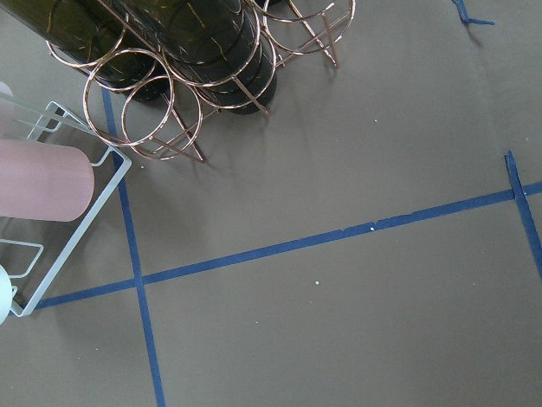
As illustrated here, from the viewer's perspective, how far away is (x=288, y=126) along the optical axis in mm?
431

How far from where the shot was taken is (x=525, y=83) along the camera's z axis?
0.381 m

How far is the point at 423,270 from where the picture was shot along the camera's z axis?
1.269 feet

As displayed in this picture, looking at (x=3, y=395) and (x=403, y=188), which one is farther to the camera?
(x=3, y=395)

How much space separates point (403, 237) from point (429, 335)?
0.311 feet

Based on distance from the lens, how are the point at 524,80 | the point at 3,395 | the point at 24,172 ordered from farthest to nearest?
1. the point at 3,395
2. the point at 524,80
3. the point at 24,172

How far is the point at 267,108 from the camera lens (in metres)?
0.438

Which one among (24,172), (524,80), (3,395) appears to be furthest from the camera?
(3,395)

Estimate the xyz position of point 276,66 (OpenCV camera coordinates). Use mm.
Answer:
(6, -147, 433)

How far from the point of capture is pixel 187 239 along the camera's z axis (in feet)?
1.460

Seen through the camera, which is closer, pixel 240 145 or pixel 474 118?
pixel 474 118

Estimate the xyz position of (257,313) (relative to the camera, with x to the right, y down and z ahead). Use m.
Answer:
(-0.014, 0.115, 0.420)

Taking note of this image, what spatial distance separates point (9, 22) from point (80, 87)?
5.95 inches

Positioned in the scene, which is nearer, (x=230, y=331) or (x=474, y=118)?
(x=474, y=118)

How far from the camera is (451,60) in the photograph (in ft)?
1.309

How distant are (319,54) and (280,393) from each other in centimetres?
35.5

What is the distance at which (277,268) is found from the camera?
0.419 m

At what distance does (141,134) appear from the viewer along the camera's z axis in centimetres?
46.9

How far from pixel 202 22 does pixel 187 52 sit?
0.093ft

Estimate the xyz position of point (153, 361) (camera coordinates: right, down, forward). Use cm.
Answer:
(-12.8, 17.3, 44.1)

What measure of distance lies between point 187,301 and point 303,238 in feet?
0.475

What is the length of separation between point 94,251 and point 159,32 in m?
0.284

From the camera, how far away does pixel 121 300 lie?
0.456 meters
